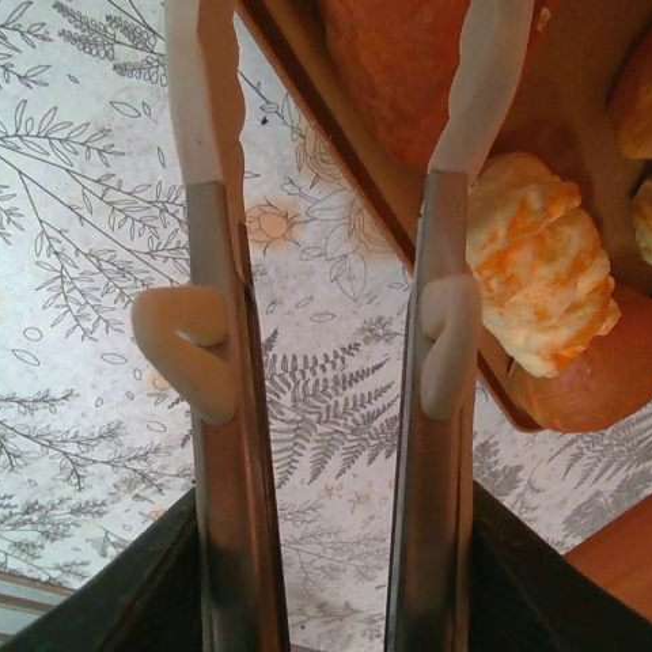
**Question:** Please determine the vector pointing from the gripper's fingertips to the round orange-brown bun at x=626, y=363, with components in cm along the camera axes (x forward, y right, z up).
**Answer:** 16.8, 15.1, 1.6

